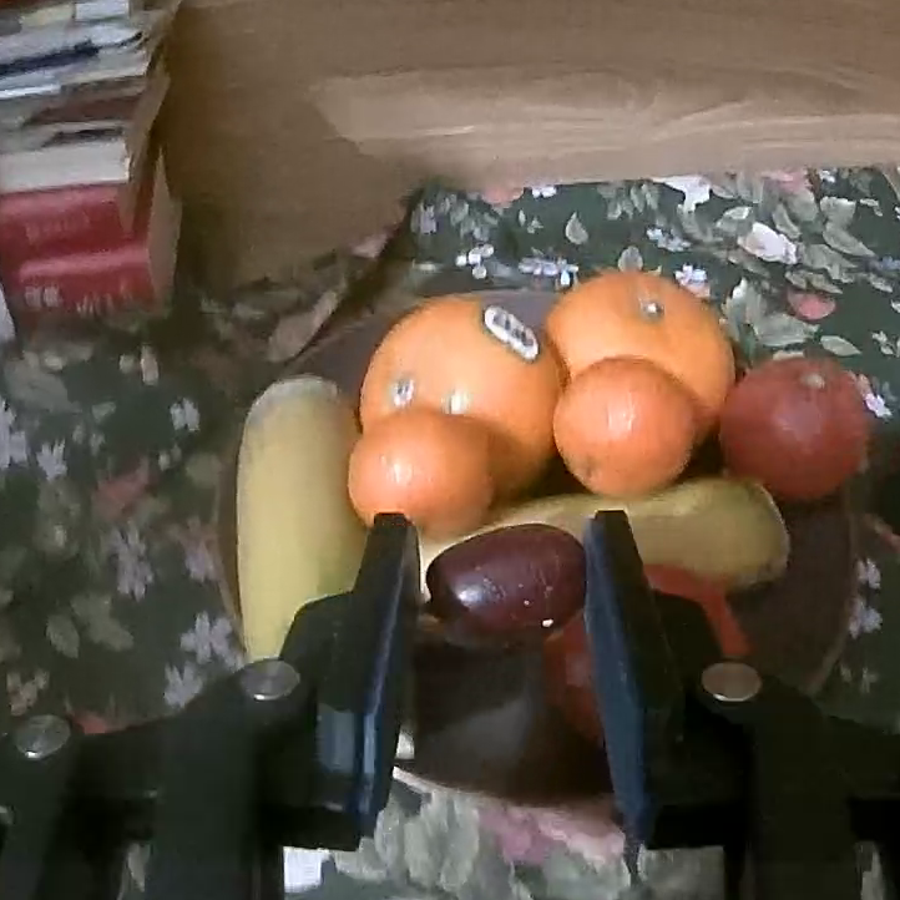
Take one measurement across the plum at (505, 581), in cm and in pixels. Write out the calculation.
Real size: about 1.7 cm
Opposite edges: (505, 527), (505, 636)
Apparent size = 636 - 527 = 109 px
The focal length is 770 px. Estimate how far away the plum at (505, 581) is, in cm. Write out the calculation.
Depth = focal length * real size / apparent size = 770 * 1.7 / 109 = 12.0 cm
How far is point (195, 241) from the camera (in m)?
0.364
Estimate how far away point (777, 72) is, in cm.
42.1
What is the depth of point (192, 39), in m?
0.323
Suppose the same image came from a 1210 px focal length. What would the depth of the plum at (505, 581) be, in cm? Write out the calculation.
Depth = focal length * real size / apparent size = 1210 * 1.7 / 109 = 18.9 cm
